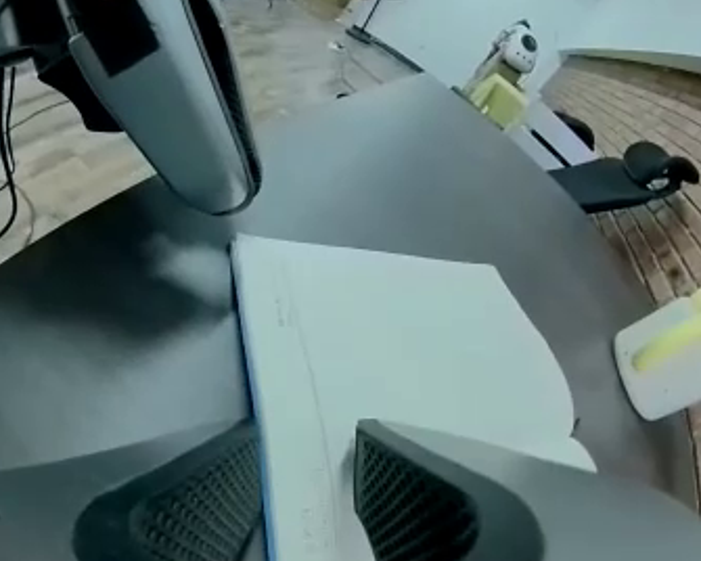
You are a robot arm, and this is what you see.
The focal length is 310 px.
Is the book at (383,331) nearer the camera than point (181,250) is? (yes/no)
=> No
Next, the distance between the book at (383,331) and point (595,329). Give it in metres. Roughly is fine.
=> 0.33 metres
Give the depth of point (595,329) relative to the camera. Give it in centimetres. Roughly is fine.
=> 34 centimetres
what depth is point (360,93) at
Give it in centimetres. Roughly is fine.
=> 36 centimetres
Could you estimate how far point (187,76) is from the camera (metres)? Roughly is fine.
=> 0.07 metres
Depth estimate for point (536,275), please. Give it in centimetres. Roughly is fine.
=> 32 centimetres
